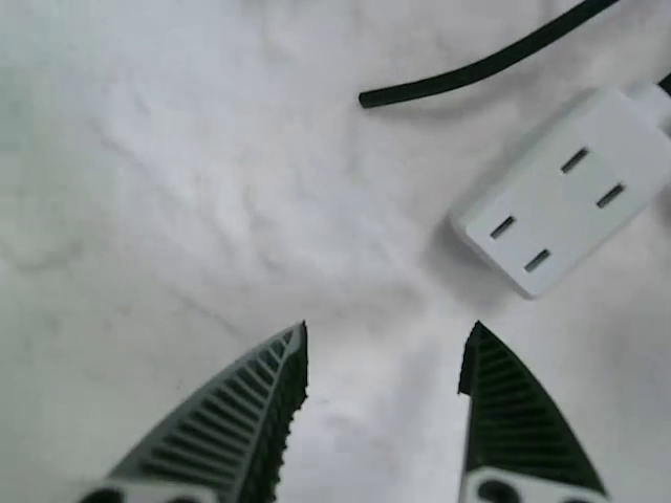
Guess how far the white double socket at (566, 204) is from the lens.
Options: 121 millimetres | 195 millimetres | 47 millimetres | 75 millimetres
121 millimetres
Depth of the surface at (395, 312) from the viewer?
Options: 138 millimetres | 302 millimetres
138 millimetres
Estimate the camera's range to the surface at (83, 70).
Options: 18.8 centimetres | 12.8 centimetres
12.8 centimetres
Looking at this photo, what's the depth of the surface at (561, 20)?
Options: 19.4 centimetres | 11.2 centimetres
11.2 centimetres
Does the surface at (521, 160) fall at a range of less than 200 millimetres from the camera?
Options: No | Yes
Yes
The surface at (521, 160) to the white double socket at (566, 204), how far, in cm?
1.6 centimetres.
